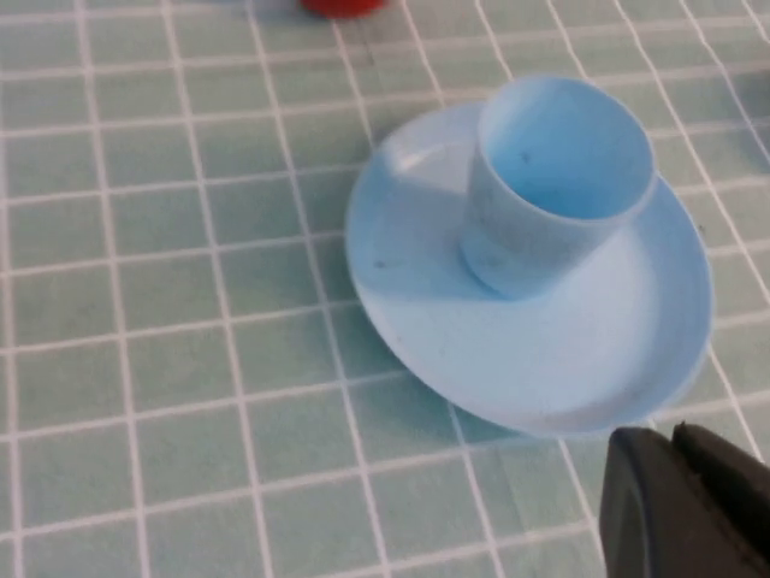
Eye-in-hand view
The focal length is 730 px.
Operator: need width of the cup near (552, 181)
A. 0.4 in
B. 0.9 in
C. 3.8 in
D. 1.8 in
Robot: C. 3.8 in
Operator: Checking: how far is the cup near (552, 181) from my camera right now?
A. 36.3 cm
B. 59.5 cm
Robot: A. 36.3 cm
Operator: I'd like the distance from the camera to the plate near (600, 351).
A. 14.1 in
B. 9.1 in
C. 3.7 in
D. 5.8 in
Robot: A. 14.1 in
